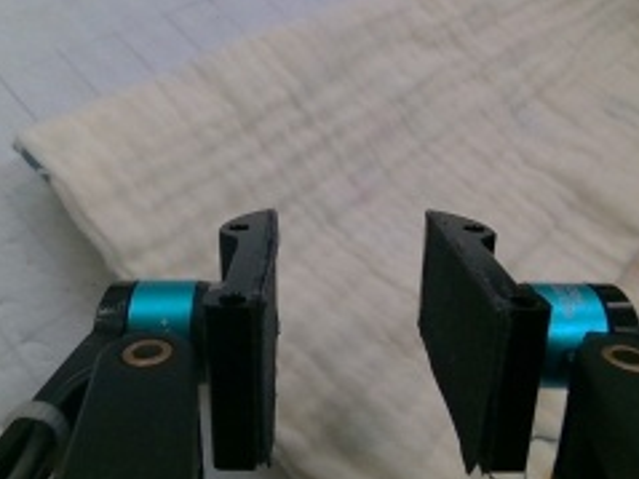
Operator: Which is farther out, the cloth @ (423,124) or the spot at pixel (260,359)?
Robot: the cloth @ (423,124)
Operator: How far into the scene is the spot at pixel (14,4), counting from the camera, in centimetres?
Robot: ~17.7 centimetres
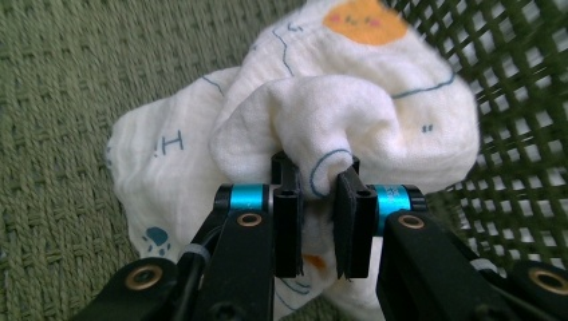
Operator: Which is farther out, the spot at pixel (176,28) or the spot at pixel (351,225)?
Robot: the spot at pixel (176,28)
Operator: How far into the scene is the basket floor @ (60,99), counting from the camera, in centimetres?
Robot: ~15.8 centimetres
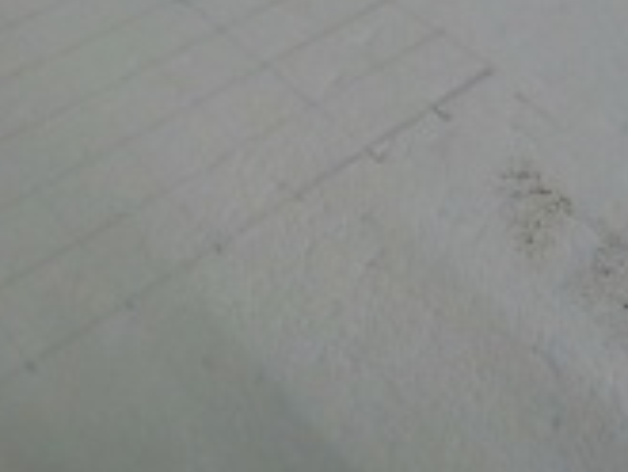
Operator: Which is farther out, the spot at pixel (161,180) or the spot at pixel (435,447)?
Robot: the spot at pixel (161,180)
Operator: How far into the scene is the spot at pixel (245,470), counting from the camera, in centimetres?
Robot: ~15.6 centimetres
